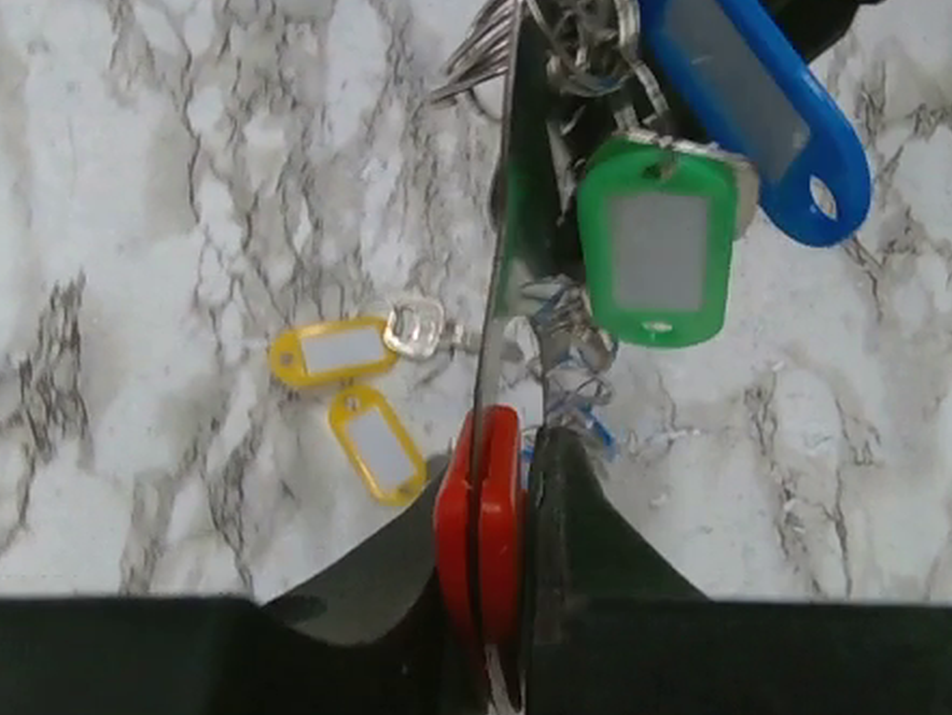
Query: Looking at the picture, what's the actual width of the green-tagged key seen at (660, 209)? Roughly is fine. Reply in plain English.
Result: 2 centimetres wide.
Query: Need depth of the blue-tagged key seen at (754, 95) from the camera. Roughly is fine. Reply in plain English.
Result: The camera is 11 centimetres from the blue-tagged key seen at (754, 95).
Query: how far is it the blue-tagged key seen at (754, 95) to the green-tagged key seen at (660, 209)
Roughly is fine. Reply in plain English.
Result: Roughly 2 centimetres in a straight line.
